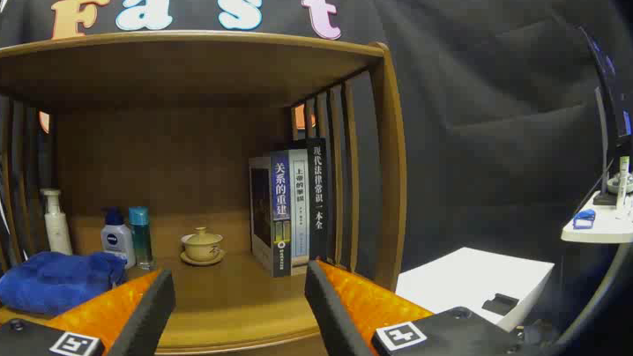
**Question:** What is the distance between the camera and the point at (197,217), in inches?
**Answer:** 22.9 in

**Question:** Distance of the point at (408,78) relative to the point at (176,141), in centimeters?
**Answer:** 112.1 cm

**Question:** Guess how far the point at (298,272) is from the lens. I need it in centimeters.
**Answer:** 49.9 cm

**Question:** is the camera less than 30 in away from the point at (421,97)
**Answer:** No

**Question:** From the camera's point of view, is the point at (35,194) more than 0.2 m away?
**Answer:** Yes

